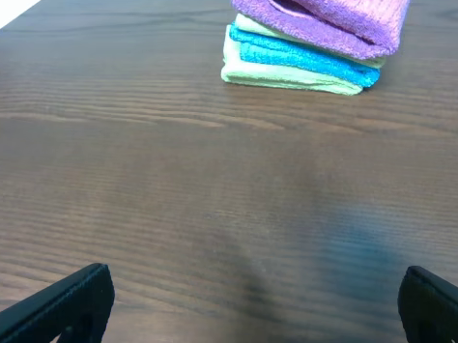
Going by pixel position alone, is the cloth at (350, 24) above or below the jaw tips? Above
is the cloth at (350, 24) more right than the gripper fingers Yes
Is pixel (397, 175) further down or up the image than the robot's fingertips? Up
